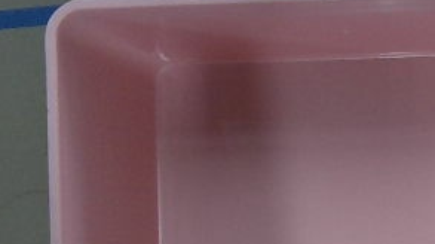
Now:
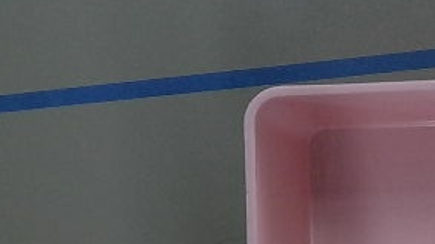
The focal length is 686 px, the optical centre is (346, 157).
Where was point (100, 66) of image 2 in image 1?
out of view
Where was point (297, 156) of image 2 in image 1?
[135, 89]
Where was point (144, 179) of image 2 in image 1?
out of view
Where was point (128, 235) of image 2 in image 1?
out of view
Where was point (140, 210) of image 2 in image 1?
out of view
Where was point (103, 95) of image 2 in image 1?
out of view
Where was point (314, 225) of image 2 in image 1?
[161, 165]
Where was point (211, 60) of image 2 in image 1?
out of view
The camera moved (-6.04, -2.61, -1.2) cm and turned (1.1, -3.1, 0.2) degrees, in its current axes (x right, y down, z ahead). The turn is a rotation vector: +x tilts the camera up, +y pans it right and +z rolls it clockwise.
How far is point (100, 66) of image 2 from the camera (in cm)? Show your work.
In image 1: out of view, so can't triangulate
Depth by eye ≈ 40.0 cm
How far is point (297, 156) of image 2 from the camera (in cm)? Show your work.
In image 1: (135, 89)
Lens distortion: small
Without the rotation = (135, 89) rotated by (-1.1, 3.1, -0.2) degrees = (175, 104)
Shift in x = 175 - 297 = -122 px
Pixels from centre = 175 - 346 = -171 px
Depth = (focal length * move right - pixels from centre * move ahead) / shift = (686 * (-6.04) - (-171) * (-1.2)) / (-122) = (-4143.44 - 205.2) / (-122) = -4348.64 / (-122) = 35.6 cm
